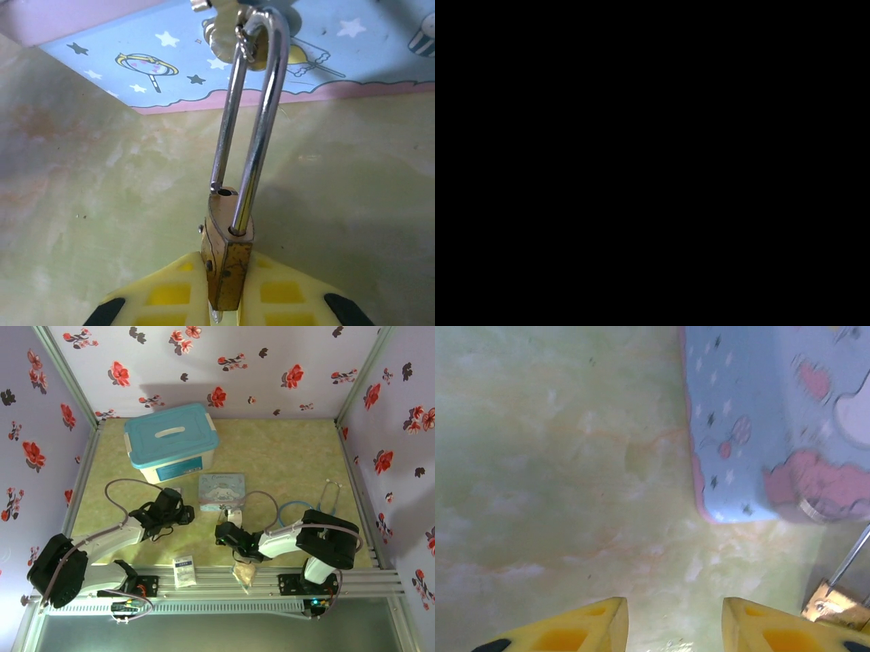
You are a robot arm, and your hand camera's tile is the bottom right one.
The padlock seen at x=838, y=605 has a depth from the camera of 16.8 cm.
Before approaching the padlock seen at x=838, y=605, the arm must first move 9.5 cm to the right and 6.2 cm down.
